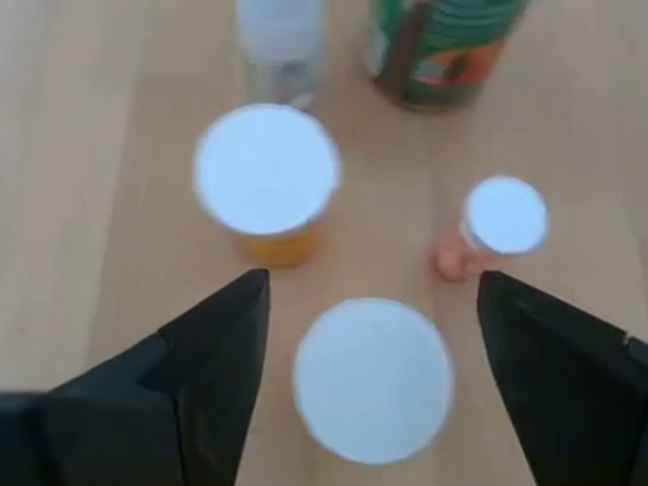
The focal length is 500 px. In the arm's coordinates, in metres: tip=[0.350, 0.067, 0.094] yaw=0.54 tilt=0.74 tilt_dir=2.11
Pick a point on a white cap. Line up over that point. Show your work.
White cap: pixel (374, 380)
Where the gripper would land: (367, 331)
Offset right in the image ≈ 0.002 m
Offset up in the image ≈ -0.013 m
Image right, in the arm's axes = (cos(yaw), sin(yaw)) = (cos(0.54), sin(0.54)) = (0.858, 0.514)
Image up, in the arm's axes = (-sin(yaw), cos(yaw)) = (-0.514, 0.858)
Move = offset right × image right + offset up × image up = 0.002 × (0.858, 0.514) + (-0.013) × (-0.514, 0.858) = (0.008, -0.010) m
New position = tip + move = (0.350, 0.067) + (0.008, -0.010) = (0.358, 0.057) m
Length of the move = √(0.008² + (-0.010)²) = 0.013 m
Lined up already (within 0.02 m)? 0.013 < 0.02, so yes
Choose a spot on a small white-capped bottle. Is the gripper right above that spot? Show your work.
Small white-capped bottle: pixel (502, 232)
Where the gripper would land: (367, 331)
Offset right in the image ≈ 0.044 m
Offset up in the image ≈ 0.033 m
Image right, in the arm's axes = (cos(yaw), sin(yaw)) = (cos(0.54), sin(0.54)) = (0.858, 0.514)
Image up, in the arm's axes = (-sin(yaw), cos(yaw)) = (-0.514, 0.858)
Move = offset right × image right + offset up × image up = 0.044 × (0.858, 0.514) + 0.033 × (-0.514, 0.858) = (0.021, 0.051) m
New position = tip + move = (0.350, 0.067) + (0.021, 0.051) = (0.371, 0.118) m
Length of the move = √(0.021² + 0.051²) = 0.055 m
Lined up (within 0.02 m)? 0.055 ≥ 0.02, so no
